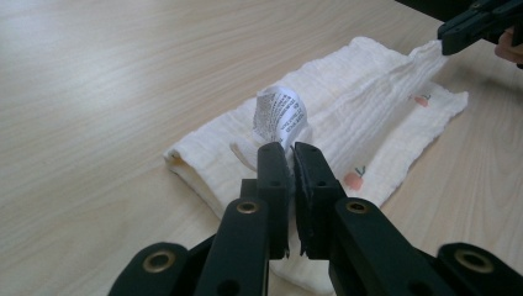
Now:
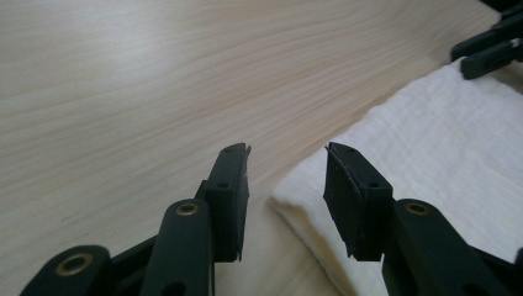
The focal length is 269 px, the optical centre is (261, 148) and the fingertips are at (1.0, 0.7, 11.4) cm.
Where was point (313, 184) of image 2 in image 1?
[204, 145]
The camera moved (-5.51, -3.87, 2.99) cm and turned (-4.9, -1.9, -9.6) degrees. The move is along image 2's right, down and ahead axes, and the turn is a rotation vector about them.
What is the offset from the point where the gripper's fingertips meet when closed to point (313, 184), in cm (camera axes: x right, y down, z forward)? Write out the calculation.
Same point in image 1: (204, 145)
Lens distortion: small
With the camera's turn undone = (204, 145) rotated by (4.9, 1.9, 9.6) degrees = (216, 113)
Disparity in x = 216 - 313 = -97 px
Pixels from centre = 216 - 261 = -45 px
Depth = (focal length × move right - pixels from centre × move ahead) / disparity = (269 × (-5.51) - (-45) × 2.99) / (-97) = (-1482.19 - (-134.55)) / (-97) = -1347.64 / (-97) = 13.9 cm
Right of the camera = (x - centre x) × depth / focal length = (313 - 261) × 13.9 / 269 = 2.7 cm
Down from the camera = (y - centre y) × depth / focal length = (184 - 148) × 13.9 / 269 = 1.9 cm
From the fingertips = (right, down, depth) - fingertips = (2.7, 1.9, 13.9) - (1.0, 0.7, 11.4) = (1.7, 1.2, 2.5) cm
Between the fingers? no
